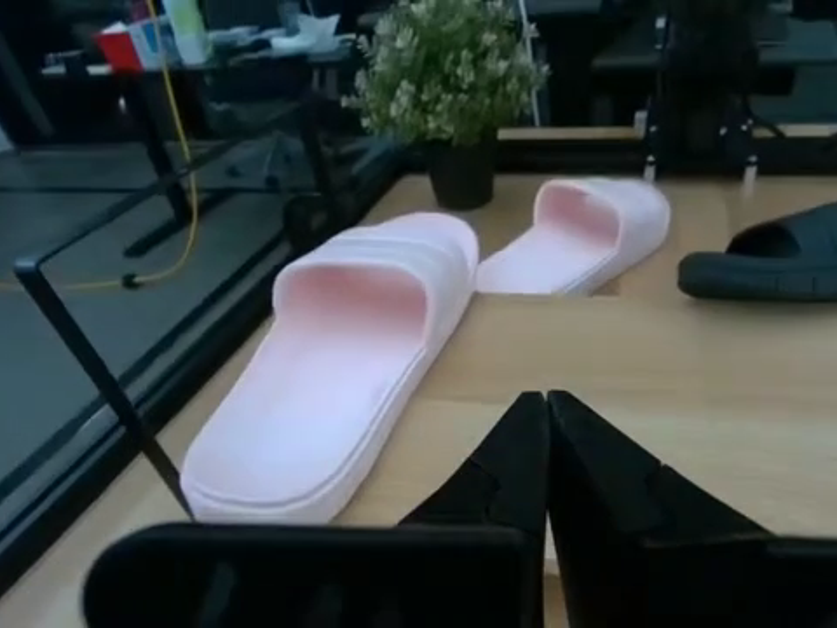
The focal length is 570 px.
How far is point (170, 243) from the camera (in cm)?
284.8
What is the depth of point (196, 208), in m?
3.137
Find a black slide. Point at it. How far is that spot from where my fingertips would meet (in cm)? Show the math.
Where the fingertips would meet: at (539, 419), depth ~ 11.0 cm
Black slide: at (820, 255), depth ~ 35.1 cm
Forward = object depth - fingertip depth = 35.1 - 11.0 = 24.1 cm
Right of the fingertips ~ 19.9 cm
Down from the fingertips ~ -6.0 cm
Straight-line distance = sqrt(forward**2 + right**2 + down**2) = sqrt(24.1**2 + 19.9**2 + (-6.0)**2) = 31.8 cm
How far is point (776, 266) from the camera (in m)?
0.347
